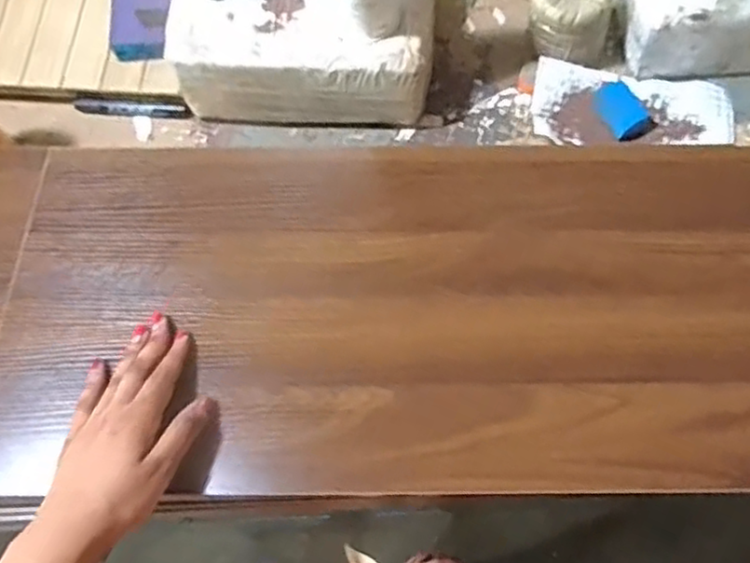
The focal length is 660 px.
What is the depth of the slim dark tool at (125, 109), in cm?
74.3
